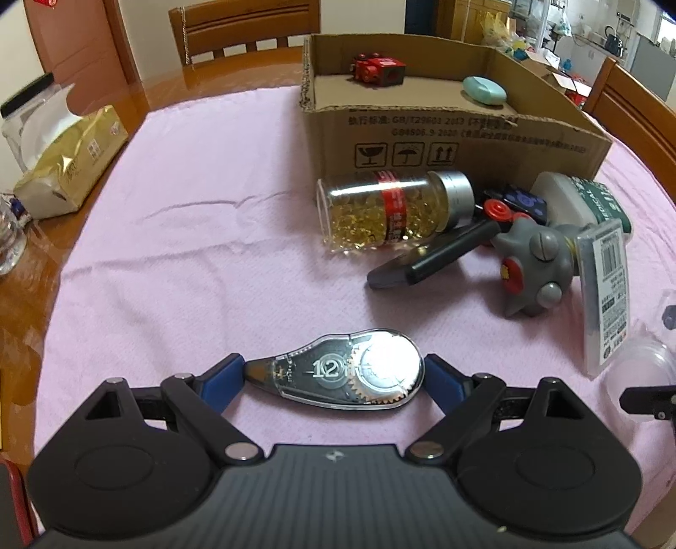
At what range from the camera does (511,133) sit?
16.5cm

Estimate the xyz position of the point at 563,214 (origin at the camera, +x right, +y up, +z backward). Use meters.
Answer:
(0.159, 0.047, -0.173)

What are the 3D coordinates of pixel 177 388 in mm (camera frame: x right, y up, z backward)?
(-47, -32, -82)

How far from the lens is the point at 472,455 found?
53 mm

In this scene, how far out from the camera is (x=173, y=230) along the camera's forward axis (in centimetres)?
20.9

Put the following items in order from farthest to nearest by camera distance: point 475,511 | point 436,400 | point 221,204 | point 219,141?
1. point 219,141
2. point 221,204
3. point 436,400
4. point 475,511

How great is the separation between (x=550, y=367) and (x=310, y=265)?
0.16 metres

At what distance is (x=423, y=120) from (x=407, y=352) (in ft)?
0.42

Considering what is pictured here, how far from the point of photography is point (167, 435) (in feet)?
0.19

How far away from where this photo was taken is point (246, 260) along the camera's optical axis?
0.19m

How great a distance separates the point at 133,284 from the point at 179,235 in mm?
49

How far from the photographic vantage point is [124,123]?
1.109ft

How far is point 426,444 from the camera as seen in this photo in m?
0.06

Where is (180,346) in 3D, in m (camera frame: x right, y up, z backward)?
(-0.086, -0.036, -0.160)

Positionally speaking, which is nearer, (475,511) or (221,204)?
(475,511)

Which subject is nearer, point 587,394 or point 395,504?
point 395,504

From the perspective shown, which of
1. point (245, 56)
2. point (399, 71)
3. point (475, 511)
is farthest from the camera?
point (245, 56)

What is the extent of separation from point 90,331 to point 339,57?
38.4cm

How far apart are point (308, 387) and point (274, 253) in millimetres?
93

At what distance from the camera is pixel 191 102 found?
332mm

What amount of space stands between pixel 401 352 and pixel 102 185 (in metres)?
0.33

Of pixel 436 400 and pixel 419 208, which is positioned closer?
pixel 436 400

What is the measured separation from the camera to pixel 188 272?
0.616ft
